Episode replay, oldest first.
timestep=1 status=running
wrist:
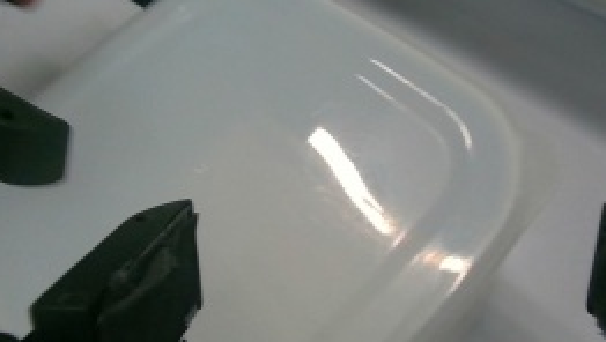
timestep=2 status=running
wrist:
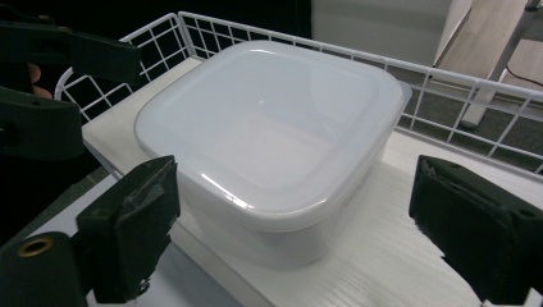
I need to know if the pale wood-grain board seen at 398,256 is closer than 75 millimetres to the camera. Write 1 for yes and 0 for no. 0
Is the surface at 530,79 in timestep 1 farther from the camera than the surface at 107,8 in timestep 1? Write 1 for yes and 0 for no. 0
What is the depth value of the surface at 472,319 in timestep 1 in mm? 145 millimetres.
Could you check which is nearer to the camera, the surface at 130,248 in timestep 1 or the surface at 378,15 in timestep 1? The surface at 130,248 in timestep 1.
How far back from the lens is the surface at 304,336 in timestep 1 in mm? 157 millimetres.
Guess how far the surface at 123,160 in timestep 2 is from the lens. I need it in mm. 232 millimetres.
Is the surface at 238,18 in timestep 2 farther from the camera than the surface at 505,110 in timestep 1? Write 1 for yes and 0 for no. 1
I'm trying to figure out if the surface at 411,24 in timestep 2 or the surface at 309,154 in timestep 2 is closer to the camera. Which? The surface at 309,154 in timestep 2.
